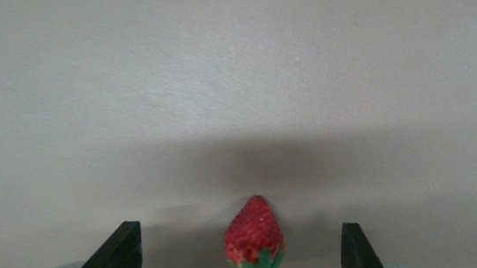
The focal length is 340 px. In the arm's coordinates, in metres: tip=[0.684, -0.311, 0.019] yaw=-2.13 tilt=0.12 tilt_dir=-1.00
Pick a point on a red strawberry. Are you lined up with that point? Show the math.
Red strawberry: pixel (254, 240)
Spot straight below the gripper: (242, 230)
Gap right in the picture: about 0.006 m
Gap up in the picture: about -0.003 m
Picture right, in the arm's axes = (cos(yaw), sin(yaw)) = (cos(-2.13), sin(-2.13)) = (-0.531, -0.848)
Picture up, in the arm's axes = (-sin(yaw), cos(yaw)) = (0.848, -0.531)
Move = gap right * picture right + gap up * picture up = 0.006 * (-0.531, -0.848) + (-0.003) * (0.848, -0.531) = (-0.006, -0.003) m
Target = tip + move = (0.684, -0.311) + (-0.006, -0.003) = (0.678, -0.314) m
Length of the move = sqrt((-0.006)^2 + (-0.003)^2) = 0.007 m
Lined up (within 0.02 m)? 0.007 < 0.02, so yes
